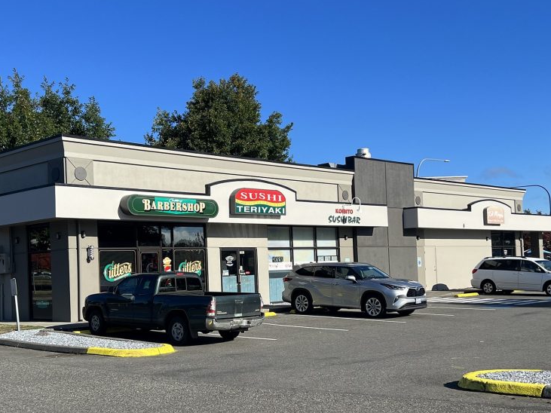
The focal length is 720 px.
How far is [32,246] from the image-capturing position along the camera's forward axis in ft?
76.2

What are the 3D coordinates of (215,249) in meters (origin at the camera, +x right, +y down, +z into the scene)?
(-2.13, 1.55, 25.58)

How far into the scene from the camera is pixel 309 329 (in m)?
19.1

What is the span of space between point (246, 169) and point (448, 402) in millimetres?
18692

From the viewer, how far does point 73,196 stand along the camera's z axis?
68.6ft

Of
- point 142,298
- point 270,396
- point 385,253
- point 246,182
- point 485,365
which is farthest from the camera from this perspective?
point 385,253

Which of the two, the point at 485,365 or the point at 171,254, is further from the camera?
the point at 171,254

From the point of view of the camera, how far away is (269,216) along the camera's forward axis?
2666cm

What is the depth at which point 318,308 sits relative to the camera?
2496 cm

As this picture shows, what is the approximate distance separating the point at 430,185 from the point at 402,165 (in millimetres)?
2983

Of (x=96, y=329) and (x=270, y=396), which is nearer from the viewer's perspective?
(x=270, y=396)

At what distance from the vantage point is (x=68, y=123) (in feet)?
163

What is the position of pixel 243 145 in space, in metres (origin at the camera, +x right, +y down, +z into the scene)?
(-2.30, -4.30, 50.58)

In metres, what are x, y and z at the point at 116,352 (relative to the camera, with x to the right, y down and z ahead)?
(-3.35, 3.07, 15.01)

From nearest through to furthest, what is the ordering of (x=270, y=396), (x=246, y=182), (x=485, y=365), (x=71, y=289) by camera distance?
(x=270, y=396)
(x=485, y=365)
(x=71, y=289)
(x=246, y=182)

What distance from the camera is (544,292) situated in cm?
3120

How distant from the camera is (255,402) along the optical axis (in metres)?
9.40

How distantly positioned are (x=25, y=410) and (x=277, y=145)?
45904 millimetres

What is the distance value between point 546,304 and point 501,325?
7.21 m

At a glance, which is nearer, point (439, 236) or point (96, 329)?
point (96, 329)

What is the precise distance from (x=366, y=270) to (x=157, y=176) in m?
7.66

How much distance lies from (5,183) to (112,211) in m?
5.22

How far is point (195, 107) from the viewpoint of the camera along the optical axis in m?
52.1
